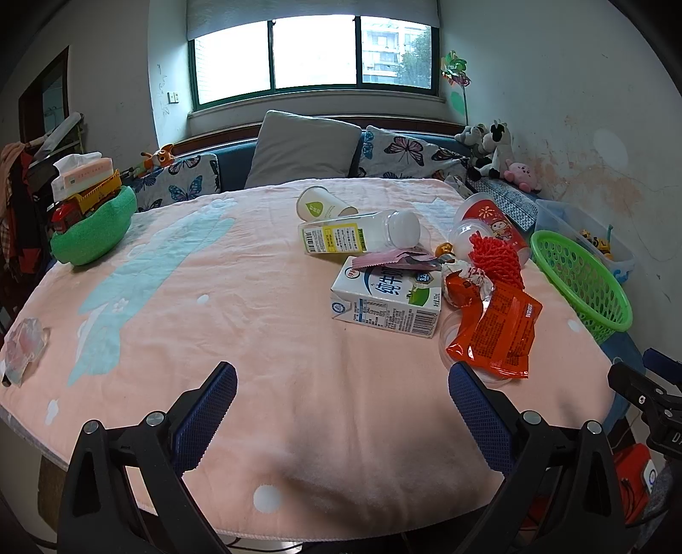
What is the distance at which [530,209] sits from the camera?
2.917 feet

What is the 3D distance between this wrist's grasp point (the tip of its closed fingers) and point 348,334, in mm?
132

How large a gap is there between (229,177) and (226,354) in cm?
127.1

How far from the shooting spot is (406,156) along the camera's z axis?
1166 millimetres

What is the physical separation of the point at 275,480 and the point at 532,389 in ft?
0.796

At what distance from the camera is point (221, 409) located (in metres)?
0.088

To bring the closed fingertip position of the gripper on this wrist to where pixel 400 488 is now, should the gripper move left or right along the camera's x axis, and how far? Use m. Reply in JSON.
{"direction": "right", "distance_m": 0.044}

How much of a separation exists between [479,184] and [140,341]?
1530mm

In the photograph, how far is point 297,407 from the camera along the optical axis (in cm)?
20.1

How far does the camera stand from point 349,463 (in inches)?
6.44

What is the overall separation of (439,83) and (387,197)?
200.2 cm

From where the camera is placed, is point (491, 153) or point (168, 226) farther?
point (491, 153)

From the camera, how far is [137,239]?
46.9 cm

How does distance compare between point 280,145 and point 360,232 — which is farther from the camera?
point 280,145

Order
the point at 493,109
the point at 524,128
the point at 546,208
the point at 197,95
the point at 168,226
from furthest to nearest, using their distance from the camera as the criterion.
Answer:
1. the point at 197,95
2. the point at 493,109
3. the point at 524,128
4. the point at 546,208
5. the point at 168,226

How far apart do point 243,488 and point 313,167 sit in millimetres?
1237

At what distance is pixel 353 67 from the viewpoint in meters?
1.539

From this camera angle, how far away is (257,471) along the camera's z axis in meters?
0.156

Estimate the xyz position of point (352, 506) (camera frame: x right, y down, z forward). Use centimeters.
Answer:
(0.9, 15.0, 13.6)

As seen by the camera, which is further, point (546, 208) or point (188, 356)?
point (546, 208)

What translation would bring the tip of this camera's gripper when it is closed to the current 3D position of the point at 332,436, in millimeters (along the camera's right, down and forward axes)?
(-6, 78, 50)

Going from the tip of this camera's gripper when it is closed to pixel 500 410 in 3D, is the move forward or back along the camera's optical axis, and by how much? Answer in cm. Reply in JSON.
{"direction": "back", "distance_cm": 6.1}

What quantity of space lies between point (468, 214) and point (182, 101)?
2.125 metres

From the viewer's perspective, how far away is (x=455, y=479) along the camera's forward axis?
0.473 ft

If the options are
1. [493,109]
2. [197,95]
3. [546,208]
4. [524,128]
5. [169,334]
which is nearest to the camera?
[169,334]

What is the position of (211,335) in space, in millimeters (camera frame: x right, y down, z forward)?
(-141, 50, 261)

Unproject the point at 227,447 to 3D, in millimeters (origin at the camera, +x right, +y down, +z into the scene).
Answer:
(-90, 126, 169)
